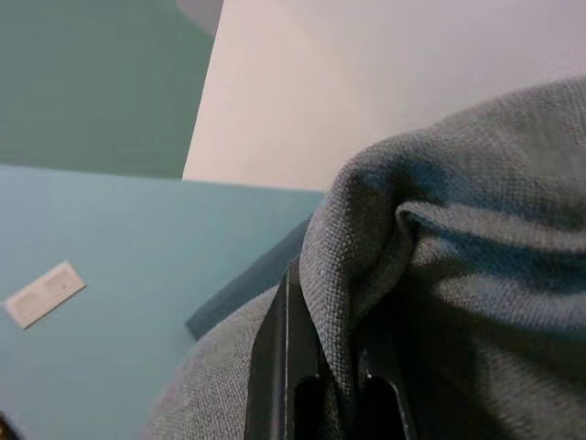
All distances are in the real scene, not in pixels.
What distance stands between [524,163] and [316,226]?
0.040 metres

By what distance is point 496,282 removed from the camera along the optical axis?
7.1cm

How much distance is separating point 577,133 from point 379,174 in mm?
37

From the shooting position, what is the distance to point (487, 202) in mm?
68

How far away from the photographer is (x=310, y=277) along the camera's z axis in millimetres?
74

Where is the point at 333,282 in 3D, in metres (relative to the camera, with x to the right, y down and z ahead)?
(0.007, 0.012, 0.069)

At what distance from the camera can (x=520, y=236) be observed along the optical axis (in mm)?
65

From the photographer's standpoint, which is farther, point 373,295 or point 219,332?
point 219,332

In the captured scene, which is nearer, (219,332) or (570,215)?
(570,215)

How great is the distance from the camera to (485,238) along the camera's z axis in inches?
2.64

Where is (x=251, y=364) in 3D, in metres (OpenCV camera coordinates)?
(-0.009, 0.030, 0.075)

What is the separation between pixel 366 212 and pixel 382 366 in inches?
1.11

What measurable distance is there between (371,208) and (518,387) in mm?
45

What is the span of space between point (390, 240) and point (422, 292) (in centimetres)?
1.3

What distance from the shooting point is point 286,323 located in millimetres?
73

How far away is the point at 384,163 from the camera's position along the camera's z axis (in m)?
0.070

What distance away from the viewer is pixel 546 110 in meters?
0.070

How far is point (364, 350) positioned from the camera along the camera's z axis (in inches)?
2.68

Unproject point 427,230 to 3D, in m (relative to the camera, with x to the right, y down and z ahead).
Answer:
(0.027, 0.003, 0.075)

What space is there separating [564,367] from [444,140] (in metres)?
0.048

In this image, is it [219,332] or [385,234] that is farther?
[219,332]
